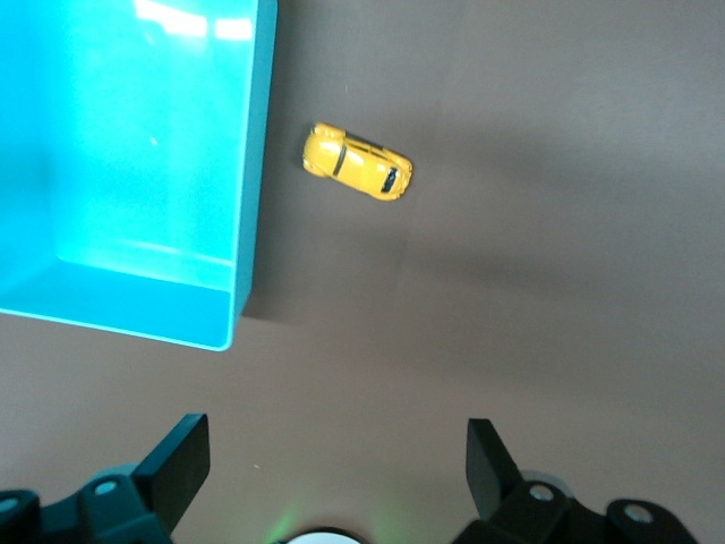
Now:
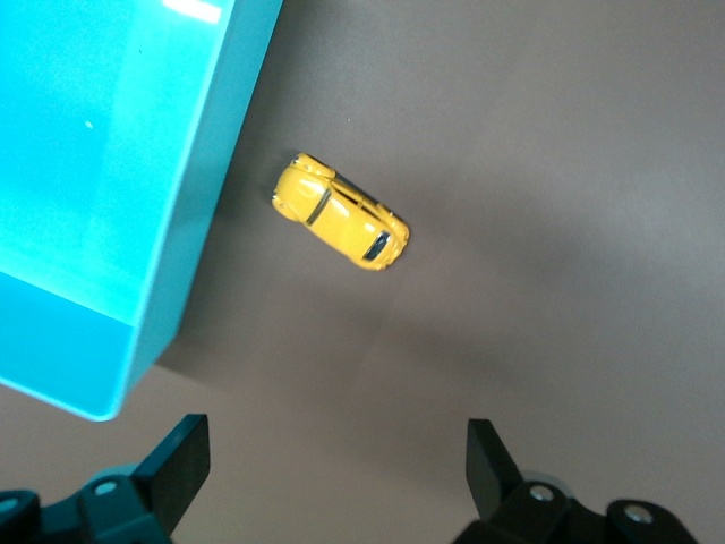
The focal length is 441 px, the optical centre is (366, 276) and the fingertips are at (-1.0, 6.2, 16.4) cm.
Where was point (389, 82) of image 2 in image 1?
[370, 51]
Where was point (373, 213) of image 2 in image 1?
[381, 155]
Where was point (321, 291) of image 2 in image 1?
[354, 227]
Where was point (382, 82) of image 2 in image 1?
[365, 53]
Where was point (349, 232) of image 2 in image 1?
[366, 174]
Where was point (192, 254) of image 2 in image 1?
[252, 223]
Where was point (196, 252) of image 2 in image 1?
[254, 220]
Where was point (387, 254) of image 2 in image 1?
[399, 185]
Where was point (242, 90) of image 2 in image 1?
[264, 85]
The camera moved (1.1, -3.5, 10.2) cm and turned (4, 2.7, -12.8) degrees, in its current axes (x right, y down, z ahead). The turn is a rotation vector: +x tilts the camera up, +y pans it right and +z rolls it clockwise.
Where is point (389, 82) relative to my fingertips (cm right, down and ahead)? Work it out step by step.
In image 1: (370, 51)
Lens distortion: small
Corrected for the turn = (370, 51) rotated by (-4, -2.7, 12.8) degrees = (394, 93)
Disparity in y = 93 - 82 = 11 px
Pixels from centre = 93 - 276 = -183 px
Depth = (focal length × move down - pixels from centre × move ahead) / disparity = (441 × (-3.5) - (-183) × 10.2) / 11 = (-1543.5 - (-1866.6)) / 11 = 323.1 / 11 = 29.4 cm
Right of the camera ≈ 1.6 cm
Down from the camera ≈ -13.1 cm
From the fingertips = (right, down, depth) - fingertips = (1.6, -13.1, 29.4) - (-1.0, 6.2, 16.4) = (2.6, -19.3, 13.0) cm
Would closing now pinch that exact spot? no
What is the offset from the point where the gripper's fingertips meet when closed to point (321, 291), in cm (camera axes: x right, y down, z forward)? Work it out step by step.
In image 1: (354, 227)
Lens distortion: small
Corrected for the turn = (354, 227) rotated by (-4, -2.7, 12.8) degrees = (341, 254)
Disparity in y = 254 - 291 = -37 px
Pixels from centre = 254 - 276 = -22 px
Depth = (focal length × move down - pixels from centre × move ahead) / disparity = (441 × (-3.5) - (-22) × 10.2) / (-37) = (-1543.5 - (-224.4)) / (-37) = -1319.1 / (-37) = 35.7 cm
Right of the camera = (x - centre x) × depth / focal length = (321 - 366) × 35.7 / 441 = -3.6 cm
Down from the camera = (y - centre y) × depth / focal length = (291 - 276) × 35.7 / 441 = 1.2 cm
From the fingertips = (right, down, depth) - fingertips = (-3.6, 1.2, 35.7) - (-1.0, 6.2, 16.4) = (-2.6, -5.0, 19.3) cm
Would closing now pinch that exact spot? no
